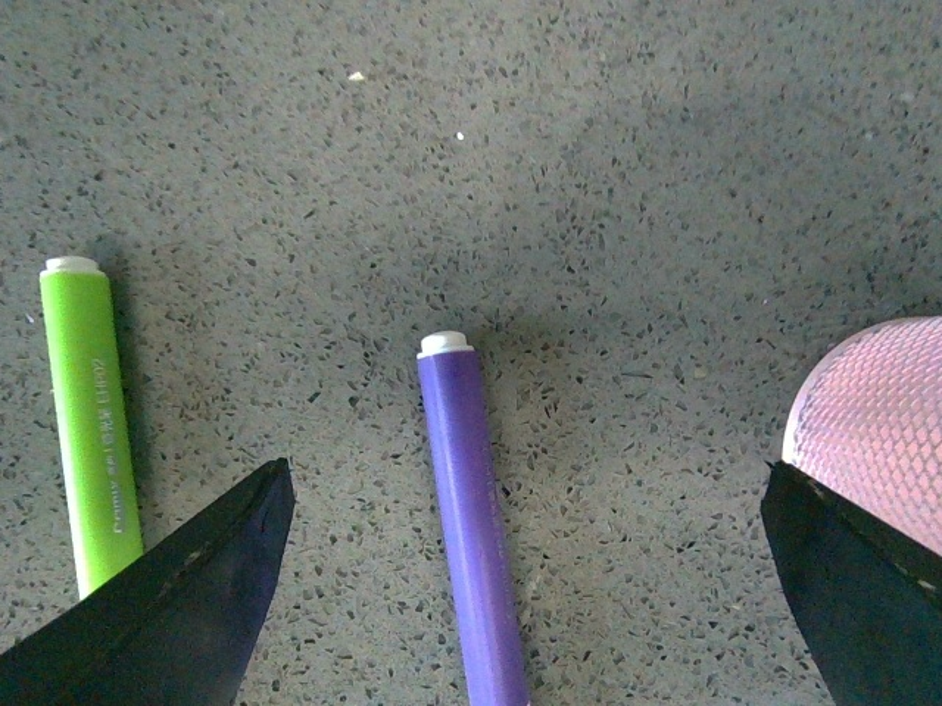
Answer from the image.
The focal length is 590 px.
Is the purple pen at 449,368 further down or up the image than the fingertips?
up
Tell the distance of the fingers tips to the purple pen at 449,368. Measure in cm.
5.6 cm
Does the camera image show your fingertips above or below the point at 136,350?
below
